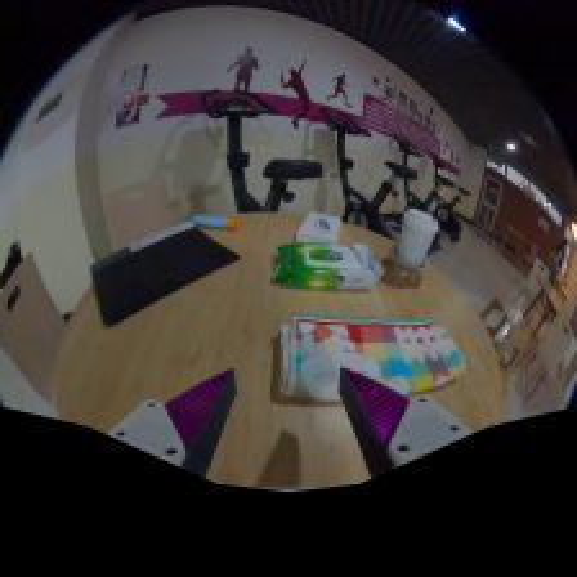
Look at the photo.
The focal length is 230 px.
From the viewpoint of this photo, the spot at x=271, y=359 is two hundred ninety-four millimetres away.
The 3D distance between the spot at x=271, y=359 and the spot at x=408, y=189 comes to three thousand three hundred eight millimetres.
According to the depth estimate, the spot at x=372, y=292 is four hundred thirty-four millimetres from the camera.
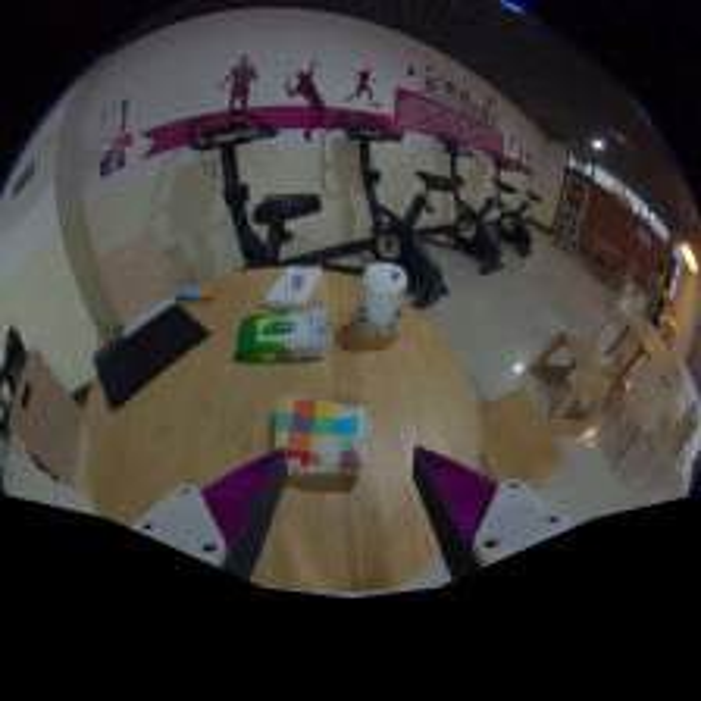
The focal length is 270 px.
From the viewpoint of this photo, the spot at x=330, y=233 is two thousand four hundred seventy-six millimetres away.
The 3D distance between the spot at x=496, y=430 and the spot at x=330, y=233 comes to two thousand two hundred seventy-three millimetres.
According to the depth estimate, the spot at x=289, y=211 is nine hundred sixty-four millimetres from the camera.
